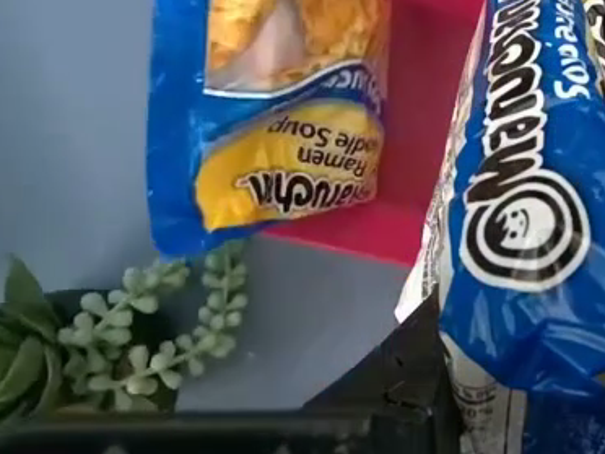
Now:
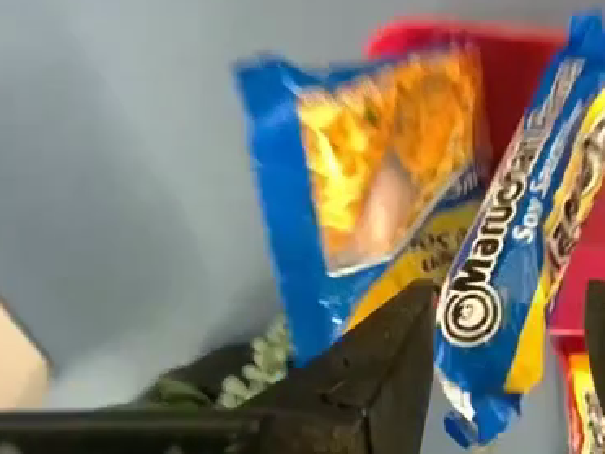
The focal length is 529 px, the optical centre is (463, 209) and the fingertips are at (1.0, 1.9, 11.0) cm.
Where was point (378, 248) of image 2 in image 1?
[259, 80]
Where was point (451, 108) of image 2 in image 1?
[354, 5]
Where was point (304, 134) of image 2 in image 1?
out of view
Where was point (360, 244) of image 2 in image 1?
[241, 69]
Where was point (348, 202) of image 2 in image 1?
[240, 18]
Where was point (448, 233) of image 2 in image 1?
[329, 129]
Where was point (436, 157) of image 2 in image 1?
[331, 36]
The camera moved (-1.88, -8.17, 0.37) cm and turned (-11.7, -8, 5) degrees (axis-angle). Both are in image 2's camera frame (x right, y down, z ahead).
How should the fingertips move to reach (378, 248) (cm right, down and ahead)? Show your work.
In image 1: (259, 80)
Lens distortion: small
With the camera's turn undone = (259, 80) rotated by (11.7, 8, -5) degrees = (314, -17)
Disparity in y = -17 - 248 = -265 px
Pixels from centre = -17 - 209 = -226 px
Depth = (focal length · move down - pixels from centre · move ahead) / disparity = (529 · (-8.17) - (-226) · 0.37) / (-265) = (-4321.93 - (-83.62)) / (-265) = -4238.31 / (-265) = 16.0 cm
Right of the camera = (x - centre x) · depth / focal length = (378 - 463) · 16.0 / 529 = -2.6 cm
Down from the camera = (y - centre y) · depth / focal length = (248 - 209) · 16.0 / 529 = 1.2 cm
Offset = (right, down, depth) - fingertips = (-2.6, 1.2, 16.0) - (1.0, 1.9, 11.0) = (-3.6, -0.7, 5.0) cm
Would closing now pinch that exact spot? no
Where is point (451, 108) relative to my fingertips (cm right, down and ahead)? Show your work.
In image 1: (354, 5)
Lens distortion: small
With the camera's turn undone = (354, 5) rotated by (11.7, 8, -5) degrees = (398, -117)
Disparity in y = -117 - 108 = -225 px
Pixels from centre = -117 - 209 = -326 px
Depth = (focal length · move down - pixels from centre · move ahead) / disparity = (529 · (-8.17) - (-326) · 0.37) / (-225) = (-4321.93 - (-120.62)) / (-225) = -4201.31 / (-225) = 18.7 cm
Right of the camera = (x - centre x) · depth / focal length = (451 - 463) · 18.7 / 529 = -0.4 cm
Down from the camera = (y - centre y) · depth / focal length = (108 - 209) · 18.7 / 529 = -3.6 cm
Offset = (right, down, depth) - fingertips = (-0.4, -3.6, 18.7) - (1.0, 1.9, 11.0) = (-1.4, -5.5, 7.7) cm
Would closing now pinch that exact spot? no
